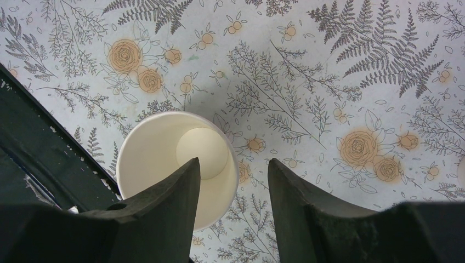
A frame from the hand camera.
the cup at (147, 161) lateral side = left
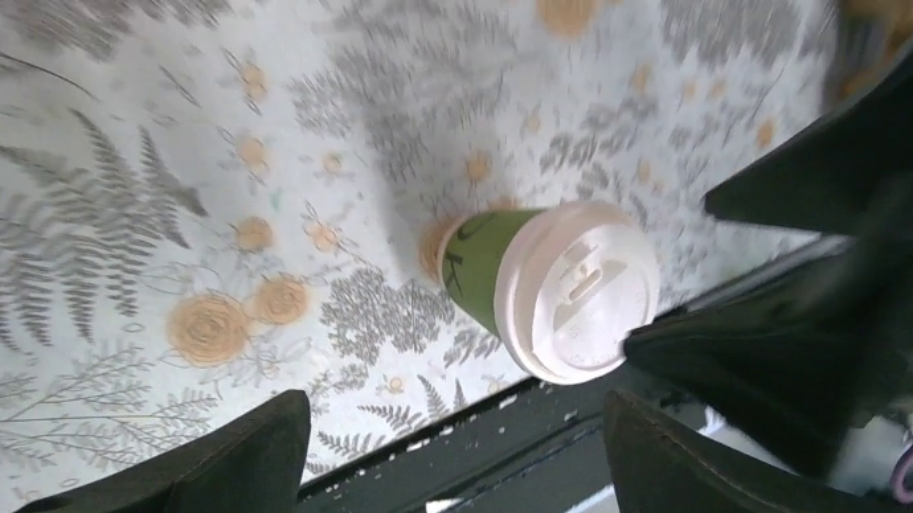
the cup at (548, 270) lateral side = right
